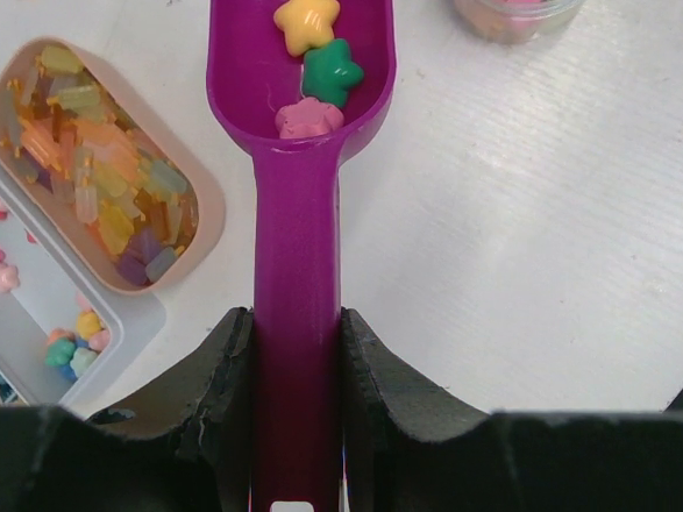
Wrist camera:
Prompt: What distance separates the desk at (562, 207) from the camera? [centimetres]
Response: approx. 31.2 centimetres

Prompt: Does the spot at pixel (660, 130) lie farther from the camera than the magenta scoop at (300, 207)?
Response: yes

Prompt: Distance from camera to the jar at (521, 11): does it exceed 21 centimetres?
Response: yes

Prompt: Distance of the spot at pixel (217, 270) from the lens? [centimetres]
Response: approx. 36.5 centimetres

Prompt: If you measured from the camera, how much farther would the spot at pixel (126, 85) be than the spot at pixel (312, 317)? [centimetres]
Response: approx. 23.1 centimetres

